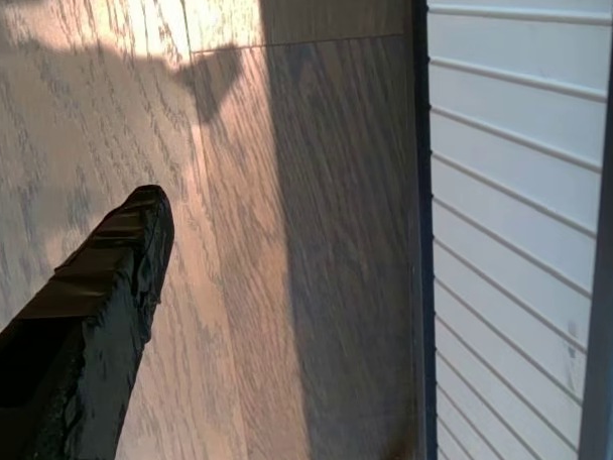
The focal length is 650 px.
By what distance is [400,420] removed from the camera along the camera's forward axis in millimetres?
494

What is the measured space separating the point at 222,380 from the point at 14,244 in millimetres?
155

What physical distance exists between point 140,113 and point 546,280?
9.69 inches

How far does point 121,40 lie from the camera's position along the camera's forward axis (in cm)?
35.7

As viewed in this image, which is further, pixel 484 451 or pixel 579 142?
pixel 484 451

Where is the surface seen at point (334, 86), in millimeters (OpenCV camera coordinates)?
(18, -86, 397)

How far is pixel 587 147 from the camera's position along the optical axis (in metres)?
0.186

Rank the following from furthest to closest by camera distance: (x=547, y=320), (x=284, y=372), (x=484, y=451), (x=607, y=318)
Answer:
(x=284, y=372) → (x=484, y=451) → (x=547, y=320) → (x=607, y=318)

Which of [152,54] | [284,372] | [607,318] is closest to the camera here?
[607,318]

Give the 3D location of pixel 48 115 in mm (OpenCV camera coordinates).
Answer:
(-137, -61, 359)

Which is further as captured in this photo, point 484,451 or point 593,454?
point 484,451

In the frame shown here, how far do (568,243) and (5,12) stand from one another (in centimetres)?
29.4

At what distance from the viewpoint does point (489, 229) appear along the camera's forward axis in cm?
25.4

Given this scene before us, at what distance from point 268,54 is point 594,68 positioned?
23.4cm

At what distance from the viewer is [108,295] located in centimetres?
10.0

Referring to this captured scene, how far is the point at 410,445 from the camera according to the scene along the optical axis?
0.506 meters

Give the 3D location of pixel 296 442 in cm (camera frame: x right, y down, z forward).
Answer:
(-0.6, 15.7, 47.3)

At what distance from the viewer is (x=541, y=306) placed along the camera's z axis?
22.4 centimetres

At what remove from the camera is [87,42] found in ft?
1.158

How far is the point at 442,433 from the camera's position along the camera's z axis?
1.133ft

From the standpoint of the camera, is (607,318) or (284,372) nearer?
(607,318)

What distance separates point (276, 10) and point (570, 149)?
228 millimetres
